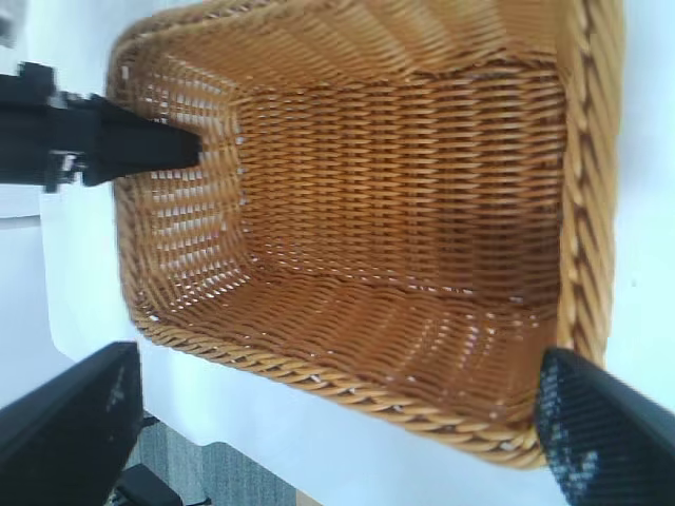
1. How much farther from the camera is the spot at 363,65 than the spot at 525,397? Roughly is fine.
About 3 inches.
2. What depth would a depth sensor at the camera report for the spot at 516,348? Roughly is fine.
About 10 inches from the camera.
3. checking depth order, the spot at 130,261 or the spot at 451,159 nearer the camera?
Pretty sure it's the spot at 451,159.
4. What's the range from the camera to the spot at 493,253? Roughly is fine.
It's 11 inches away.
5. Estimate the camera's range to the spot at 505,359. Roughly is fine.
9 inches or so.
6. How far is the spot at 493,253 located from the spot at 505,359? Roughly is fine.
roughly 2 inches
